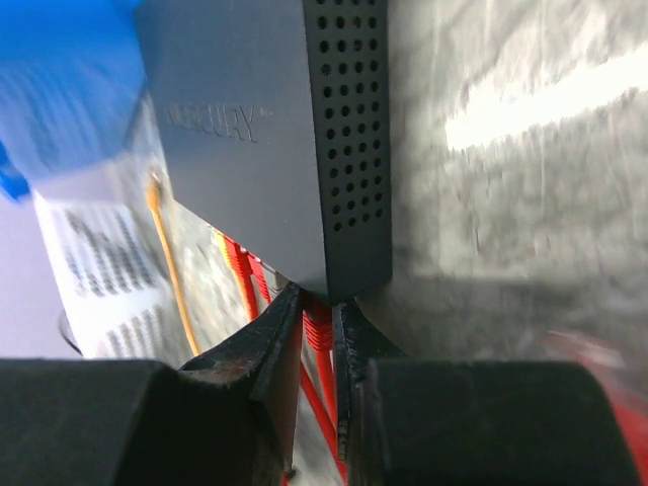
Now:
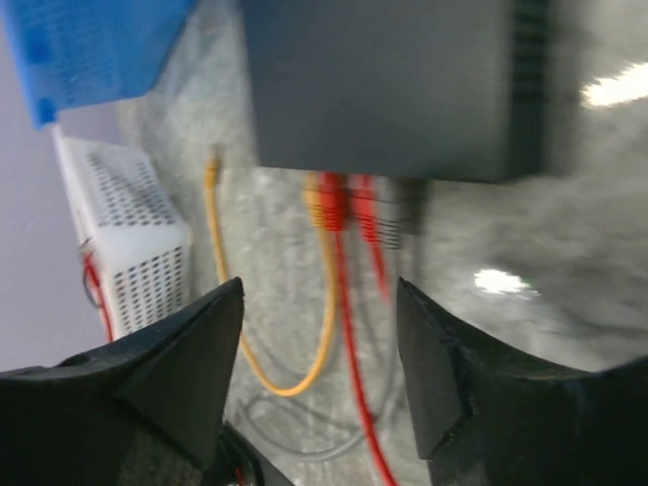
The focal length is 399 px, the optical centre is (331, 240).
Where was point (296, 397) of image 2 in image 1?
hidden
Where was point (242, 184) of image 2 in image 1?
[203, 267]
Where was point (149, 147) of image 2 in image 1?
[130, 200]
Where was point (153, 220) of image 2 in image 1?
[133, 284]
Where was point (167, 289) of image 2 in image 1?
[153, 343]
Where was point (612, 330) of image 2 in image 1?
out of view
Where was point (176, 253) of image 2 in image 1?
[159, 310]
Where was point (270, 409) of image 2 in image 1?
hidden
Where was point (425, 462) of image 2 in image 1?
on the gripper
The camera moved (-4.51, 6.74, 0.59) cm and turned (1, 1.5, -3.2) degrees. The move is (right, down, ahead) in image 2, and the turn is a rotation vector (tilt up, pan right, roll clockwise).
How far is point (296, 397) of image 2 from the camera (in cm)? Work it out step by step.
In image 1: hidden, so can't triangulate
Depth ≈ 33.4 cm
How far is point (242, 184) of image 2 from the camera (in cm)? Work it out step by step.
In image 1: (203, 267)
Lens distortion: small
Corrected for the turn = (203, 267) rotated by (-1, -1.5, 3.2) degrees = (190, 267)
Parallax in y = 267 - 184 = 83 px
Pixels from centre = 267 - 240 = 27 px
Depth = (focal length × move down - pixels from centre × move ahead) / parallax = (399 × 6.74 - 27 × 0.59) / 83 = (2689.26 - 15.93) / 83 = 2673.33 / 83 = 32.2 cm
